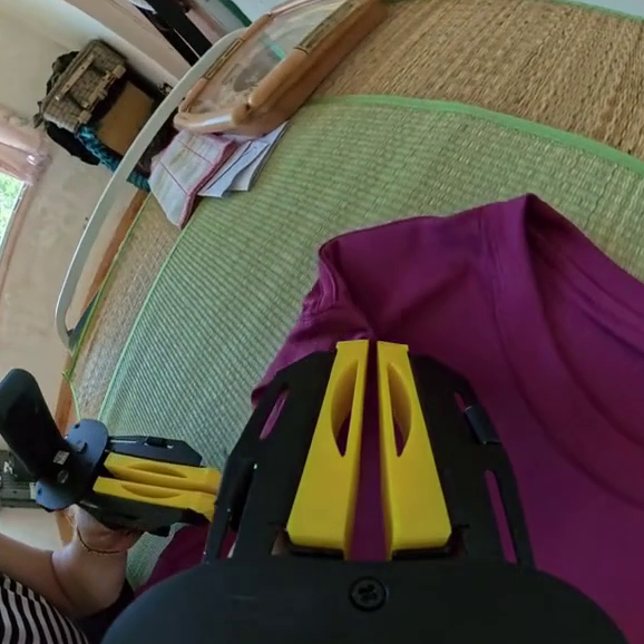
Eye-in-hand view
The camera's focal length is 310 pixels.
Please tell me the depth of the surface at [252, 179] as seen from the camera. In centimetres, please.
33.5 centimetres.
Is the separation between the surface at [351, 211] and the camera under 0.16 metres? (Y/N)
N.
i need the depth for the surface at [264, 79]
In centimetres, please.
29.4 centimetres.
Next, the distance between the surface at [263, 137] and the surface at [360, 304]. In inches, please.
11.6 inches.
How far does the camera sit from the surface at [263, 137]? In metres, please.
0.360 metres.
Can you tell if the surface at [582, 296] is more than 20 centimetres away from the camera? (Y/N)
N.
